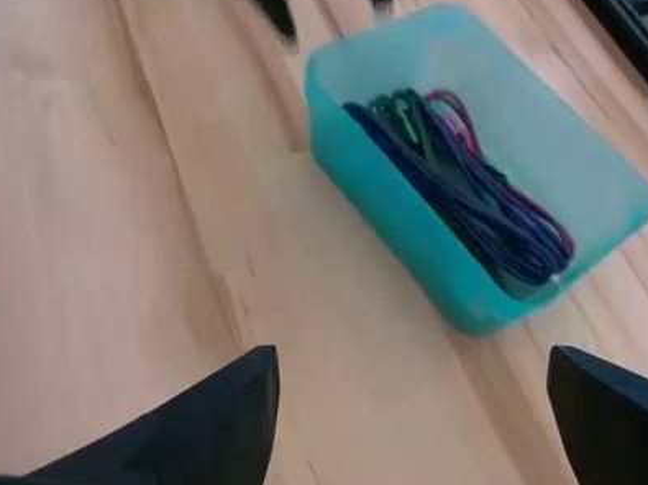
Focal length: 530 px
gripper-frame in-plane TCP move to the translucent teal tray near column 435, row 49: Right: 3.1 cm / up: 7.1 cm.
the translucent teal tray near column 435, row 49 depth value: 34.9 cm.
